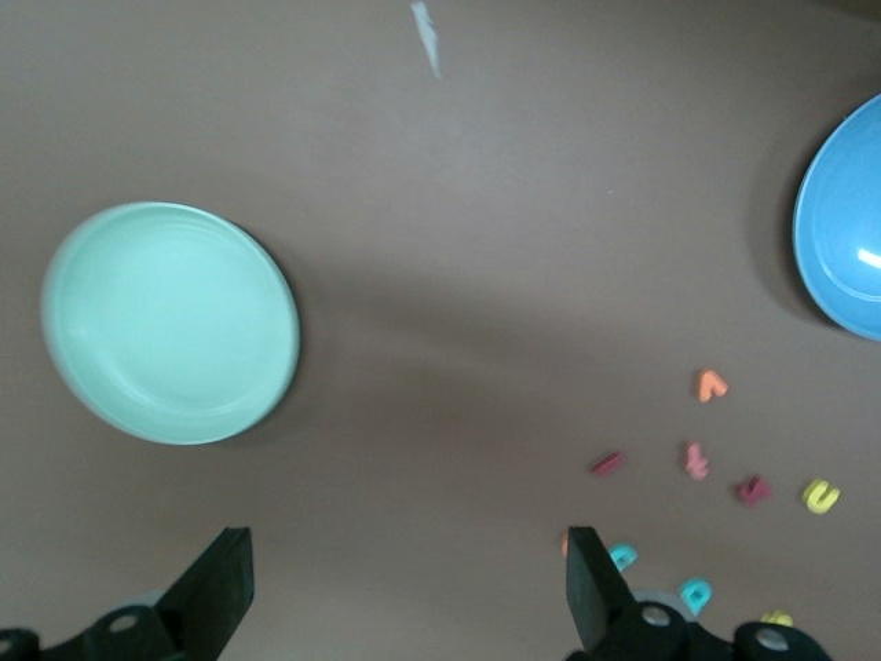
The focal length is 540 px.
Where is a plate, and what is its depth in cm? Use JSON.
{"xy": [172, 329], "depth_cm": 44.2}
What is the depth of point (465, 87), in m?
0.403
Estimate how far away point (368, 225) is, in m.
0.427
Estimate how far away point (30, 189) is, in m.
0.423
